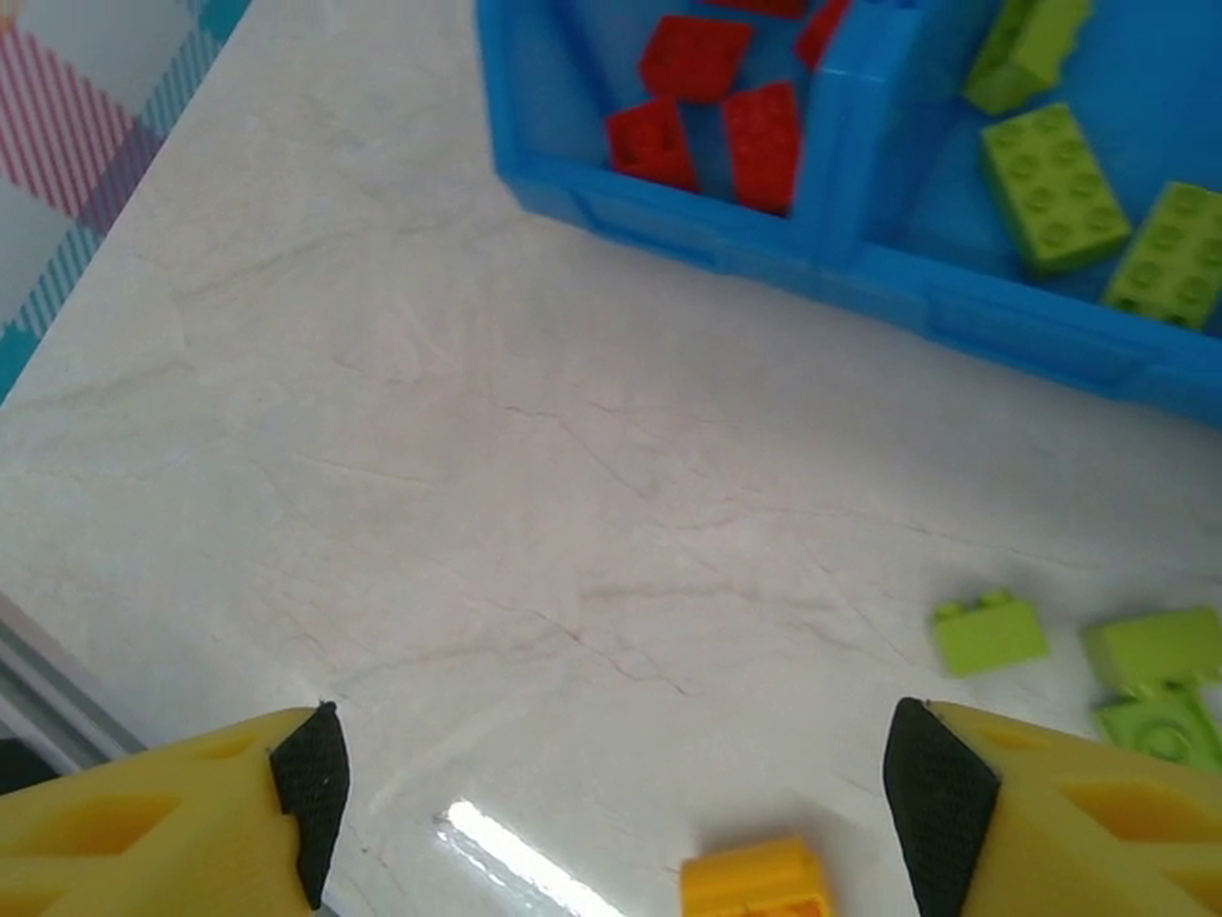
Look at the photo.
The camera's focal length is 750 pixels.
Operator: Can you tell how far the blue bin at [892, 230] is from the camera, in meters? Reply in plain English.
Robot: The distance between the lens and the blue bin at [892, 230] is 0.305 m.
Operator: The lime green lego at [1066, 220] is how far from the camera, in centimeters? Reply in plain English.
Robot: In this image, the depth of the lime green lego at [1066, 220] is roughly 28.0 cm.
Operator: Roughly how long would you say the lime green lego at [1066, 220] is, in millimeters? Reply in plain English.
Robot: The estimated length of the lime green lego at [1066, 220] is 66 mm.
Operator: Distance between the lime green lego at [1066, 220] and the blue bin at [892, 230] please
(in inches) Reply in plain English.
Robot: Going straight from the lime green lego at [1066, 220] to the blue bin at [892, 230] covers 2.4 in.
